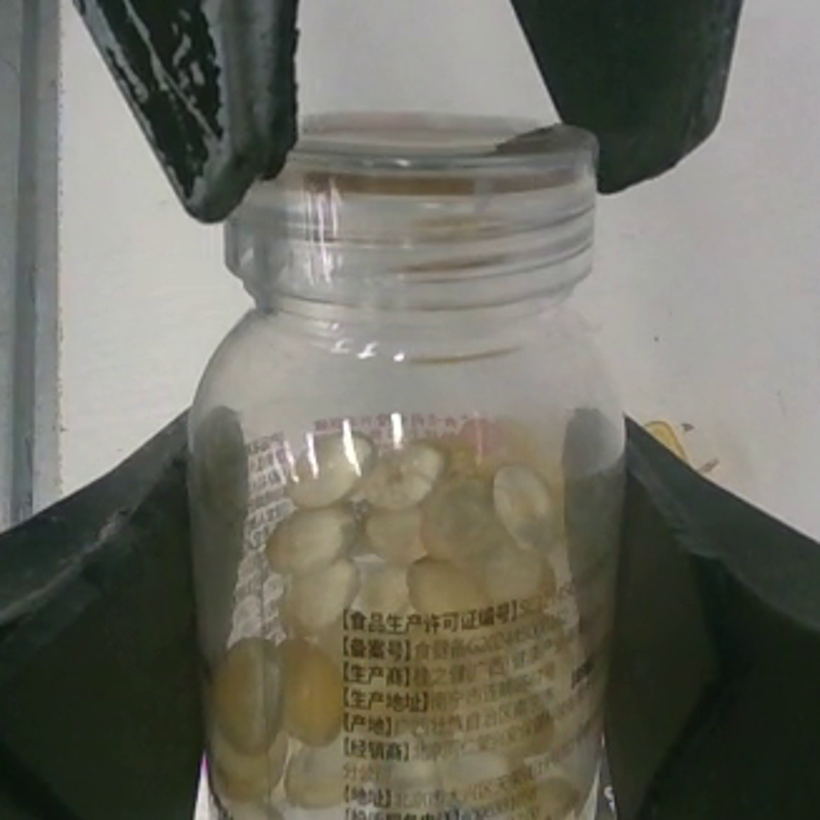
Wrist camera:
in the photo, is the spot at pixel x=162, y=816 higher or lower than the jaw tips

lower

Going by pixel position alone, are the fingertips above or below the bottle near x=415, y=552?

above

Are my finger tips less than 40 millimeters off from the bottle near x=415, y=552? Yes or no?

no

